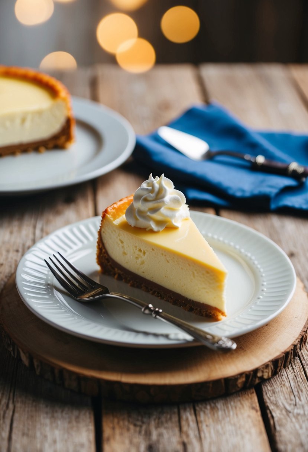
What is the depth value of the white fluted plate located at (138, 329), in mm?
585mm
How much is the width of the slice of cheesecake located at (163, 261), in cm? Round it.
8cm
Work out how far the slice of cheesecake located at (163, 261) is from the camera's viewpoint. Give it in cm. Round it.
63cm
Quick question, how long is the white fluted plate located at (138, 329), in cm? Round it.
21cm
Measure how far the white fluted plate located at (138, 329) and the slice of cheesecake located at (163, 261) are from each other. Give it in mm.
67mm
